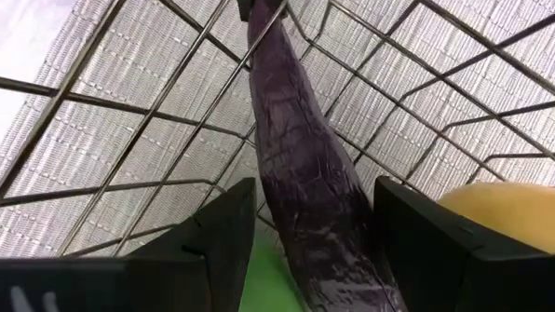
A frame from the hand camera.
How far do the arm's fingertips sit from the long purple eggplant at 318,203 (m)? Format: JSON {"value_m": 0.016}
